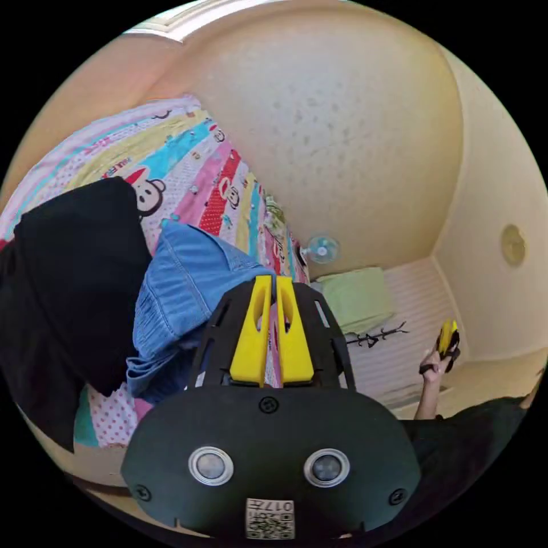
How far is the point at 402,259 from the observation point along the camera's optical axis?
2.67m

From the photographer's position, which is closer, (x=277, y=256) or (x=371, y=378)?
(x=277, y=256)

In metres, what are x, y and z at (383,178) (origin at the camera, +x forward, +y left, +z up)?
(1.370, -1.221, 1.141)

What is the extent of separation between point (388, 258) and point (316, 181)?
2.22m

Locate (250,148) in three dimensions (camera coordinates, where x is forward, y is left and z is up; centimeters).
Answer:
(117.8, 23.0, 120.6)

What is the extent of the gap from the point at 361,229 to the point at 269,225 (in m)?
1.48

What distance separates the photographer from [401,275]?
9.123 ft

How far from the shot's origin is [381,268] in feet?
9.65

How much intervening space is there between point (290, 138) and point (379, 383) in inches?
150.69

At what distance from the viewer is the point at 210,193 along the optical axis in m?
0.78

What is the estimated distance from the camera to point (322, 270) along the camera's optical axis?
119.00 inches

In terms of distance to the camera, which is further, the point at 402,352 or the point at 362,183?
the point at 402,352

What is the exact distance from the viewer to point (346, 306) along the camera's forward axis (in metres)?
2.72

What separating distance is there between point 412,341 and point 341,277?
6.343ft

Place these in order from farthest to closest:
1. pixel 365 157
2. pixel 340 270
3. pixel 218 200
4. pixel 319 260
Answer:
pixel 340 270 → pixel 319 260 → pixel 365 157 → pixel 218 200

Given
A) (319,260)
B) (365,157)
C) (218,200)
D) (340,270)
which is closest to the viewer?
(218,200)

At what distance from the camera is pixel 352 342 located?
2714 millimetres

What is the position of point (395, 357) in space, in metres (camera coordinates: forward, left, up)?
(2.295, -2.224, -1.440)

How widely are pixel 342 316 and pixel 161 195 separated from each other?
290.9 centimetres

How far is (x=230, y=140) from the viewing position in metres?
1.09

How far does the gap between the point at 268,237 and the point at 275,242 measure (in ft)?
0.39

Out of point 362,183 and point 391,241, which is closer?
point 362,183

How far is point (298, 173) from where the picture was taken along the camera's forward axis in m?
1.42
